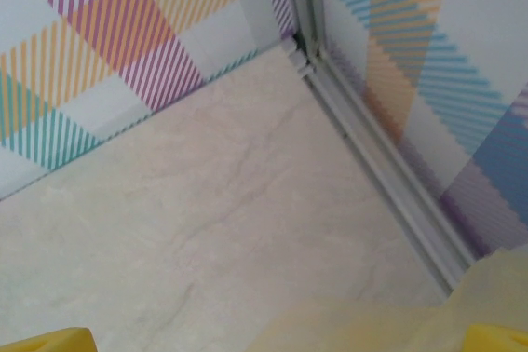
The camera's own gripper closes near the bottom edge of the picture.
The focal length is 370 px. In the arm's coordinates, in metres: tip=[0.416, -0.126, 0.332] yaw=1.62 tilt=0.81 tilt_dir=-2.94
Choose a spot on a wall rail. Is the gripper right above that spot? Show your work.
Wall rail: pixel (398, 186)
Going straight down, the gripper lands at: (325, 338)
Offset right in the image ~ 0.097 m
Offset up in the image ~ 0.171 m
Image right, in the arm's axes = (cos(yaw), sin(yaw)) = (cos(1.62), sin(1.62)) = (-0.049, 0.999)
Image up, in the arm's axes = (-sin(yaw), cos(yaw)) = (-0.999, -0.049)
Move = offset right * image right + offset up * image up = 0.097 * (-0.049, 0.999) + 0.171 * (-0.999, -0.049) = (-0.176, 0.089) m
Goal = tip + move = (0.416, -0.126) + (-0.176, 0.089) = (0.240, -0.037) m
Distance to move = sqrt((-0.176)**2 + 0.089**2) = 0.197 m
Lined up (within 0.02 m)? 0.197 >= 0.02, so no
